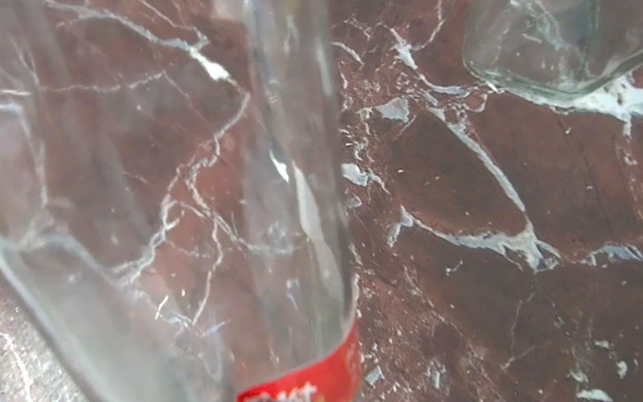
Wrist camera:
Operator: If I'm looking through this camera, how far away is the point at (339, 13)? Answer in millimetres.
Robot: about 231 mm
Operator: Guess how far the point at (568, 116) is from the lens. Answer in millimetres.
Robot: about 232 mm
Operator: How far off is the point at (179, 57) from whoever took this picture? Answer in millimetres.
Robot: about 219 mm
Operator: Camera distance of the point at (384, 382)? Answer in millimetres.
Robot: about 215 mm
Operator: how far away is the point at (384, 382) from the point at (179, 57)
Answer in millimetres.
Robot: about 152 mm
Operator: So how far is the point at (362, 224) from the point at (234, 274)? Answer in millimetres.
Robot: about 56 mm
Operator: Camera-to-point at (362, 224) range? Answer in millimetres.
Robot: about 221 mm
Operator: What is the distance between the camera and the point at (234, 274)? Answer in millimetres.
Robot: about 213 mm
